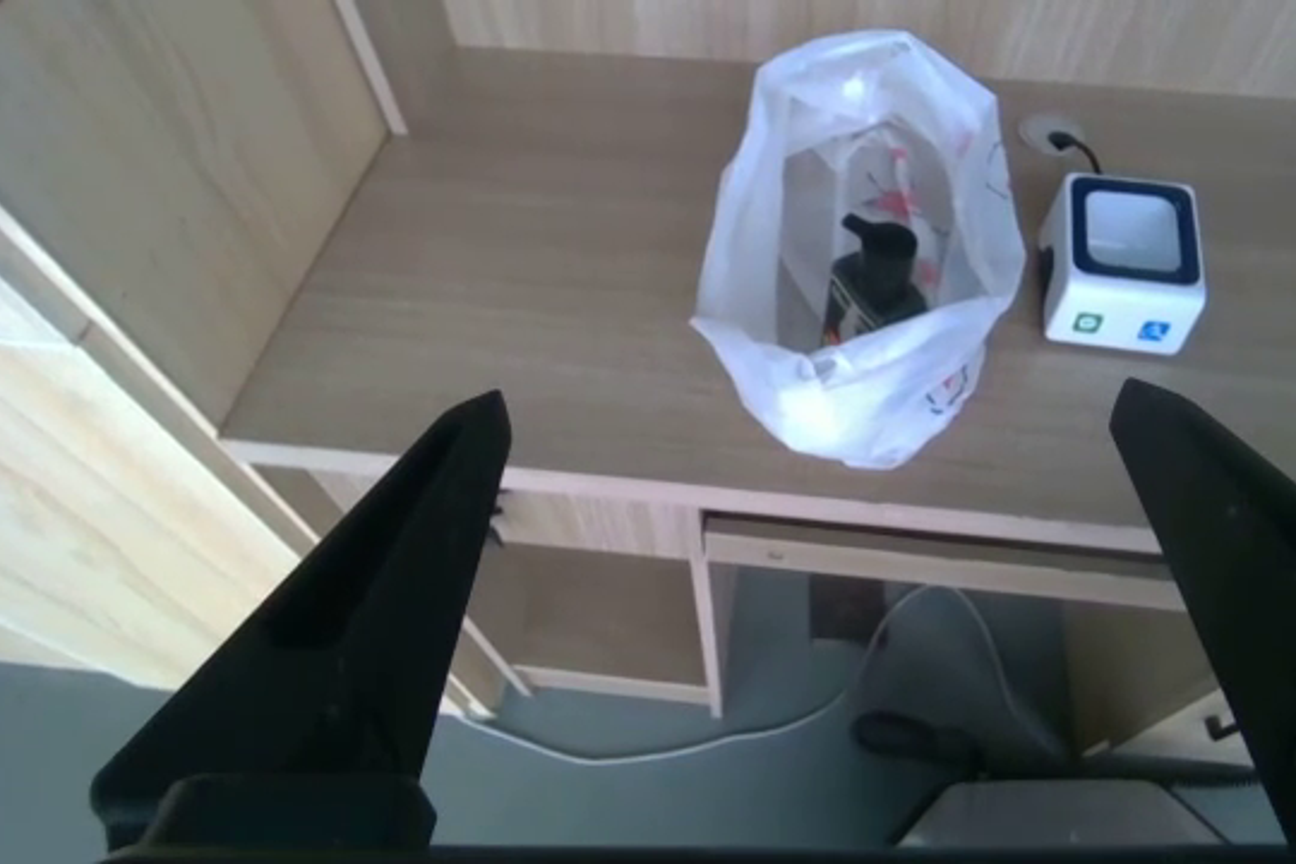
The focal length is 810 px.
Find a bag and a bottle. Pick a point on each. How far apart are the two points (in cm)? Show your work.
Bag: pixel (870, 142), depth ≈ 65.5 cm
Bottle: pixel (874, 298), depth ≈ 45.0 cm
Gap across the image ≈ 17.0 cm
Depth gap = 65.5 - 45.0 = 20.5 cm
Distance = √(gap across the image² + depth gap²) = √(17.0² + 20.5²) = 26.6 cm
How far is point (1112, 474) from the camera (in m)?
0.504
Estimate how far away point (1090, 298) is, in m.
0.527
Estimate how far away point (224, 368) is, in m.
0.522
